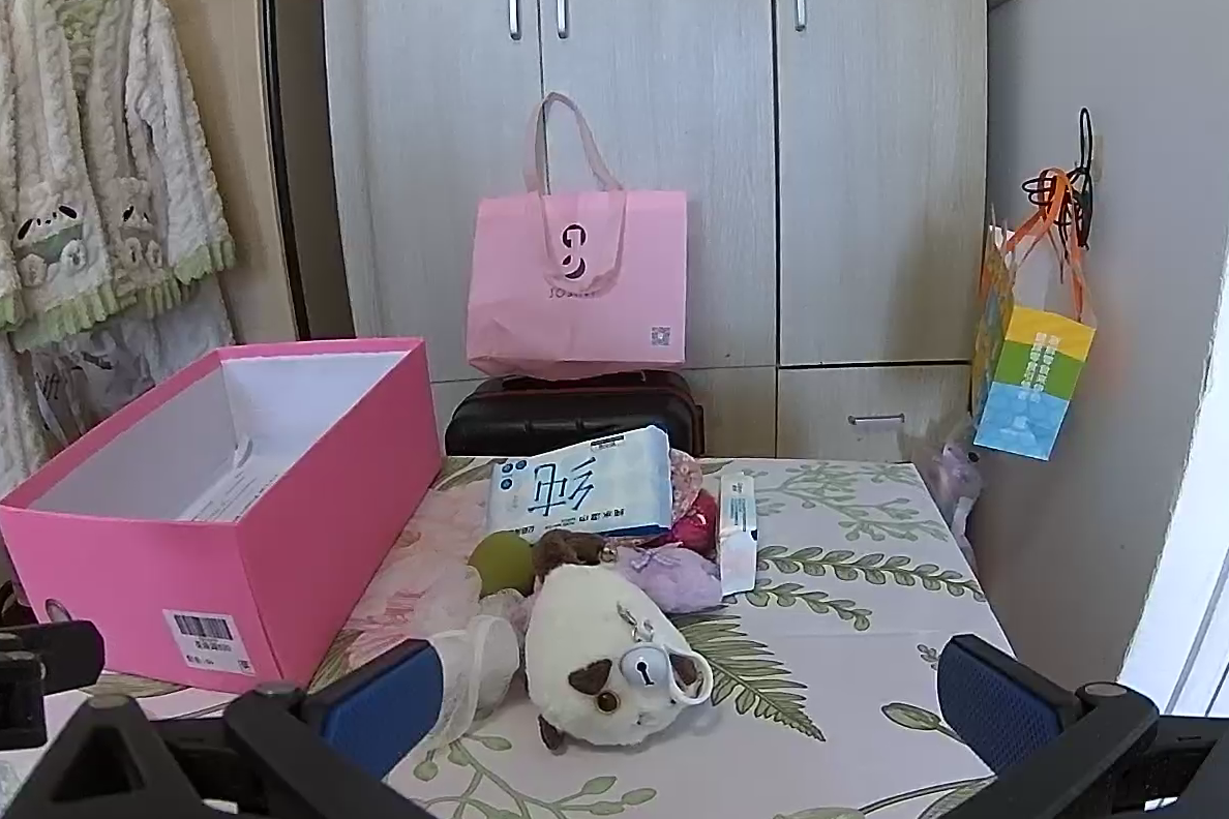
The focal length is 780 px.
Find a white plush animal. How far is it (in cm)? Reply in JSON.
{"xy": [615, 674], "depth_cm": 31.8}
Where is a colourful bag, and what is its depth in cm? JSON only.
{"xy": [574, 281], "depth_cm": 105.9}
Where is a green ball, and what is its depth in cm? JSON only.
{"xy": [500, 557], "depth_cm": 42.8}
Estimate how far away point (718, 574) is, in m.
0.438
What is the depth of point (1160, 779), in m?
0.074
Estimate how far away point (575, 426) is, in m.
1.041
